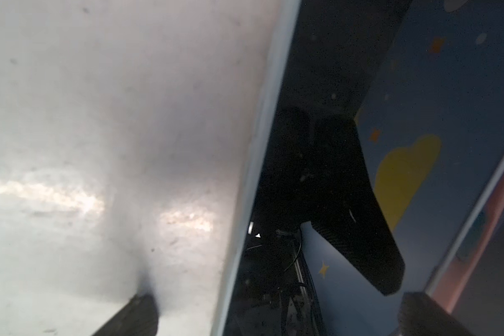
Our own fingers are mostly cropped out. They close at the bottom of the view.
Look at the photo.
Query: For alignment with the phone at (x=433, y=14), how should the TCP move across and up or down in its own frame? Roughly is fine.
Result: You'd move 4 cm right and 9 cm up.
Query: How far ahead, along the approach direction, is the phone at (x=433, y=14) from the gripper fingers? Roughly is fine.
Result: About 2 cm along the axis.
